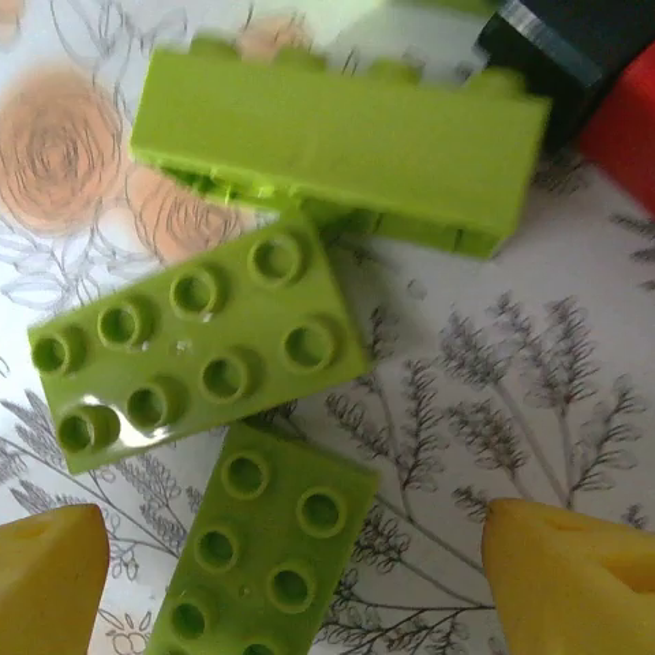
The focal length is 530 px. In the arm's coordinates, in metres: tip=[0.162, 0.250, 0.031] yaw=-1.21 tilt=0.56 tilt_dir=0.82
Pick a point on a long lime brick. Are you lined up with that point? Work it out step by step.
Long lime brick: at (340, 143)
Spot straight below the gripper: (305, 518)
Error right in the picture: about 0.013 m
Error up in the picture: about 0.062 m
Picture right, in the arm's axes = (cos(yaw), sin(yaw)) = (cos(-1.21), sin(-1.21)) = (0.353, -0.936)
Picture up, in the arm's axes = (-sin(yaw), cos(yaw)) = (0.936, 0.353)
Move = error right * picture right + error up * picture up = 0.013 * (0.353, -0.936) + 0.062 * (0.936, 0.353) = (0.063, 0.010) m
Goal = tip + move = (0.162, 0.250) + (0.063, 0.010) = (0.225, 0.260) m
Distance to move = sqrt(0.063^2 + 0.010^2) = 0.064 m
Lined up (within 0.02 m)? 0.064 >= 0.02, so no
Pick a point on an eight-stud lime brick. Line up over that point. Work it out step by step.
Eight-stud lime brick: at (197, 348)
Spot straight below the gripper: (305, 518)
Error right in the picture: about -0.018 m
Error up in the picture: about 0.032 m
Picture right, in the arm's axes = (cos(yaw), sin(yaw)) = (cos(-1.21), sin(-1.21)) = (0.353, -0.936)
Picture up, in the arm's axes = (-sin(yaw), cos(yaw)) = (0.936, 0.353)
Move = error right * picture right + error up * picture up = -0.018 * (0.353, -0.936) + 0.032 * (0.936, 0.353) = (0.024, 0.028) m
Goal = tip + move = (0.162, 0.250) + (0.024, 0.028) = (0.186, 0.278) m
Distance to move = sqrt(0.024^2 + 0.028^2) = 0.037 m
Lined up before moving (within 0.02 m)? 0.037 >= 0.02, so no
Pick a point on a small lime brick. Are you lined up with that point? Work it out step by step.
Small lime brick: at (266, 545)
Spot straight below the gripper: (305, 518)
Error right in the picture: about -0.008 m
Error up in the picture: about -0.007 m
Picture right, in the arm's axes = (cos(yaw), sin(yaw)) = (cos(-1.21), sin(-1.21)) = (0.353, -0.936)
Picture up, in the arm's axes = (-sin(yaw), cos(yaw)) = (0.936, 0.353)
Move = error right * picture right + error up * picture up = -0.008 * (0.353, -0.936) + (-0.007) * (0.936, 0.353) = (-0.009, 0.005) m
Goal = tip + move = (0.162, 0.250) + (-0.009, 0.005) = (0.153, 0.255) m
Distance to move = sqrt((-0.009)^2 + 0.005^2) = 0.010 m
Lined up (within 0.02 m)? 0.010 < 0.02, so yes
